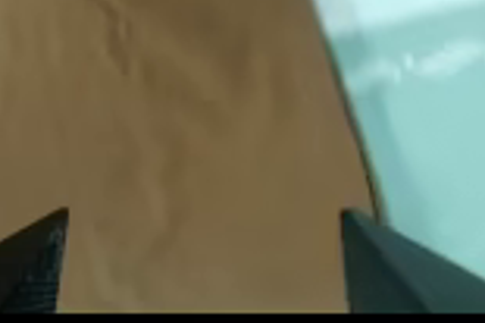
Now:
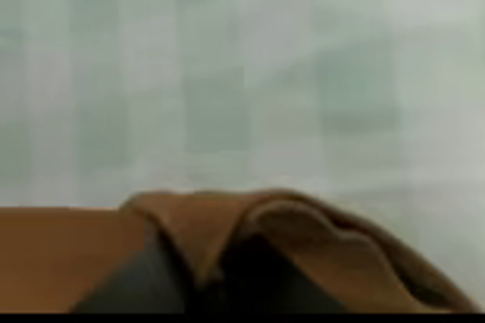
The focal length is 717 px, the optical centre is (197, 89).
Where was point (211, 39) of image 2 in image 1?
out of view
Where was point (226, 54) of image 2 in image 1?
out of view
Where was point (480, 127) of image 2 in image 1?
out of view
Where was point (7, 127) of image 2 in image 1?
out of view
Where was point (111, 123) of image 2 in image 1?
out of view
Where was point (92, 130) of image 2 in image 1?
out of view
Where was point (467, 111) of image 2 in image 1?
out of view
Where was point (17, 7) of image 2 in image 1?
out of view
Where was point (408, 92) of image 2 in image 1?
out of view
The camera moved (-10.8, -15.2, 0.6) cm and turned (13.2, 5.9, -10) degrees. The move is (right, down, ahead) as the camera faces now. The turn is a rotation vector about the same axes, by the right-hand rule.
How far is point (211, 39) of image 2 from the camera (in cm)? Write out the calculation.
Match in image 1: out of view, so can't triangulate
Depth by eye ≈ 38.8 cm
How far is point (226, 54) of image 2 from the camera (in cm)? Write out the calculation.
Match in image 1: out of view, so can't triangulate
Depth by eye ≈ 38.2 cm
